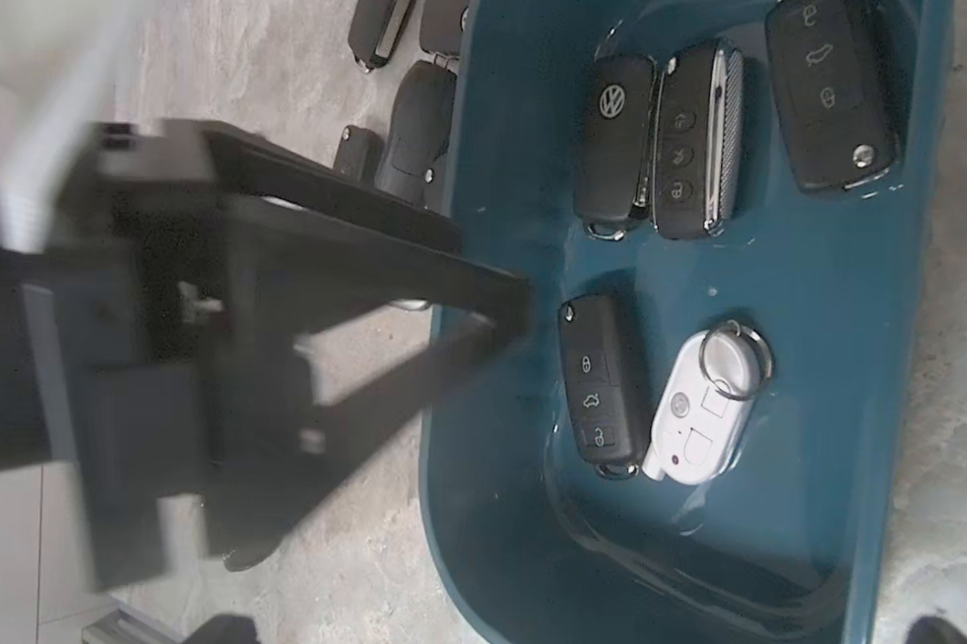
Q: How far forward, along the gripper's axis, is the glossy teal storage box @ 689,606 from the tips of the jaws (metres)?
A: 0.105 m
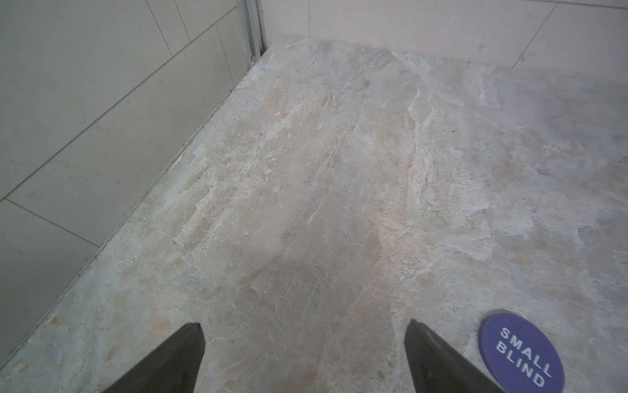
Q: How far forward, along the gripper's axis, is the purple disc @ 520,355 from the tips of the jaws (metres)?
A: 0.024 m
